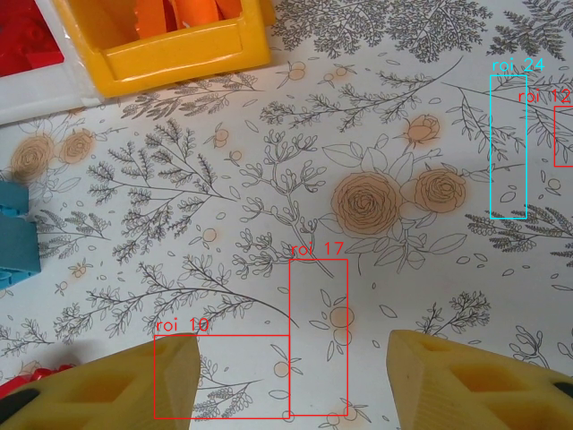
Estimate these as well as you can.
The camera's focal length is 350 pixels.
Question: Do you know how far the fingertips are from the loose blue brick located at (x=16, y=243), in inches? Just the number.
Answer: 9.1

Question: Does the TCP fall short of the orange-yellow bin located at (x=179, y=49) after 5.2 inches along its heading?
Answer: Yes.

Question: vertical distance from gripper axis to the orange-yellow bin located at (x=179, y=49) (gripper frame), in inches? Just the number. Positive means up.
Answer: 2.9

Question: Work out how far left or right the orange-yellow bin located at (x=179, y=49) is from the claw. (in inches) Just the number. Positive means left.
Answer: 2.7

